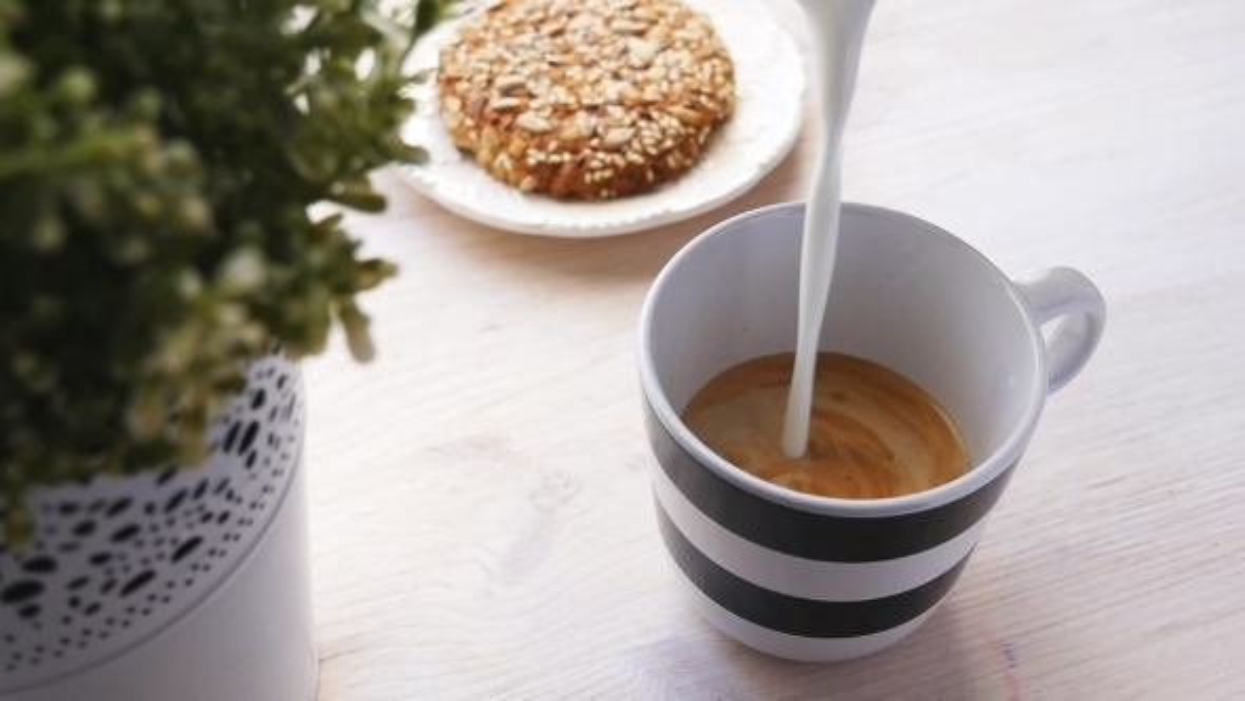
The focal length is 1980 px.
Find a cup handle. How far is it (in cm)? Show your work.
Pixel: (1070, 315)
Edge pixels: (1056, 269), (1075, 376)
Span in pixels = √((1075 - 1056)² + (376 - 269)²) = 109 px
Actual span ≈ 2.5 cm
Depth = focal length · actual span / span in pixels = 1980 · 2.5 / 109 = 45.4 cm
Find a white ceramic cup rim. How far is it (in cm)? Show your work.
Pixel: (845, 503)
Edge pixels: (638, 360), (1035, 423)
Span in pixels = √((1035 - 638)² + (423 - 360)²) = 402 px
Actual span ≈ 8.4 cm
Depth = focal length · actual span / span in pixels = 1980 · 8.4 / 402 = 41.4 cm
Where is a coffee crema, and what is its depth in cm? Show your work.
Pixel: (840, 431)
Edge pixels: (688, 404), (967, 450)
Span in pixels = √((967 - 688)² + (450 - 404)²) = 283 px
Actual span ≈ 6.9 cm
Depth = focal length · actual span / span in pixels = 1980 · 6.9 / 283 = 48.3 cm
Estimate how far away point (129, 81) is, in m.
0.323
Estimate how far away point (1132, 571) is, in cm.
47.9
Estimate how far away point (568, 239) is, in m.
0.562
